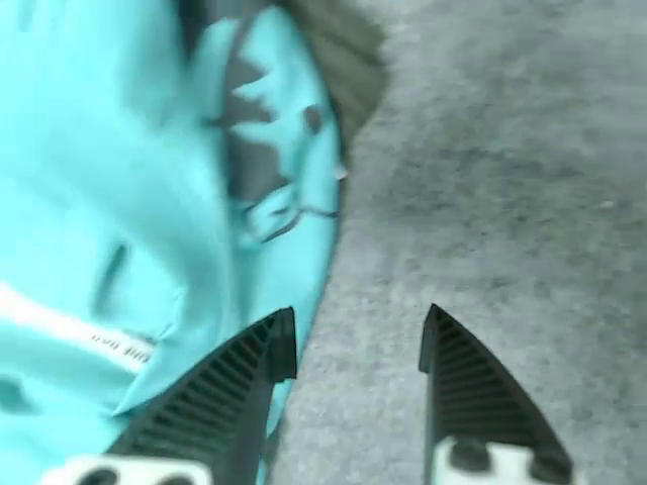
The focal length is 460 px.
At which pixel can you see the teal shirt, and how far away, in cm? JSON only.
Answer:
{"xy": [122, 202], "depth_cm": 11.9}

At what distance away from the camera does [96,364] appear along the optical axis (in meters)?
0.142

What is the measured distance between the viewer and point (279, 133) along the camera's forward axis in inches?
5.79

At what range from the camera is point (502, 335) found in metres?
0.185

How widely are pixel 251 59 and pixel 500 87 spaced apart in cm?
9.3

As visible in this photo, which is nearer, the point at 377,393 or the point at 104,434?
the point at 104,434

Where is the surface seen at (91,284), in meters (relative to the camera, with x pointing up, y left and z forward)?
(-0.011, 0.063, 0.125)

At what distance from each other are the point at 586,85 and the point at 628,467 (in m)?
0.155

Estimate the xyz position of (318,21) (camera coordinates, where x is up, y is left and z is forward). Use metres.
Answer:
(0.075, 0.001, 0.155)

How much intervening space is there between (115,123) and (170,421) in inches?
2.84

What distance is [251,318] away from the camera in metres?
0.167

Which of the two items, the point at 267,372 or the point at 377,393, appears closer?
the point at 267,372

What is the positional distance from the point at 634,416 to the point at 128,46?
0.222m

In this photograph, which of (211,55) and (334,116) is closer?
(211,55)

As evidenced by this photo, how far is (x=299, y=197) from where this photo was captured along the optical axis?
6.48 inches

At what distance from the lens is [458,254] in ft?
0.594

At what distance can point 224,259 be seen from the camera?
146mm

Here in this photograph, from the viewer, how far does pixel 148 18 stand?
113 mm
